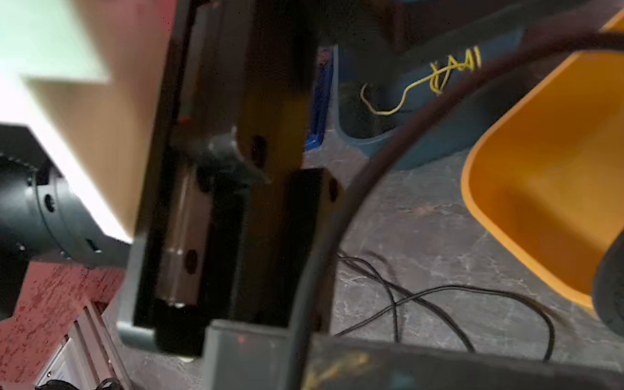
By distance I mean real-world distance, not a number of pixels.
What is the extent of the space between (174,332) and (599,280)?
19.6 cm

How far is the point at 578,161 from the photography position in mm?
402

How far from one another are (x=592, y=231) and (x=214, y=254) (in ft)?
1.088

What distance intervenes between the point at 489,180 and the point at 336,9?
27.8 cm

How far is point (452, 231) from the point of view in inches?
16.98

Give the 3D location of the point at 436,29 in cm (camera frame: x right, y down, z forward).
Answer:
(3.3, -4.2, 14.8)

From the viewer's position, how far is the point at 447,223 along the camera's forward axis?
43.9 cm

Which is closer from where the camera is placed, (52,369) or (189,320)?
(189,320)

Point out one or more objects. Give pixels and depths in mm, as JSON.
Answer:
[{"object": "orange tray", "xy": [549, 195], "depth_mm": 400}]

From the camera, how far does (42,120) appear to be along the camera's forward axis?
6.8 centimetres

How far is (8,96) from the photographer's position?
0.064 meters

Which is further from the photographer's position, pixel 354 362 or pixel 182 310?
pixel 182 310

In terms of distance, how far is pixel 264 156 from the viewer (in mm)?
118

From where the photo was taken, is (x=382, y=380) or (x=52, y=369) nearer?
(x=382, y=380)

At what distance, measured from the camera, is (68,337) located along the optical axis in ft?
2.347

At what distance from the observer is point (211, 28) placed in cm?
11.9

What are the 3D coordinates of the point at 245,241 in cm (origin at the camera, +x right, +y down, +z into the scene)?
(-1.8, 1.2, 11.9)

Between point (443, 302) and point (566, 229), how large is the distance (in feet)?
0.317
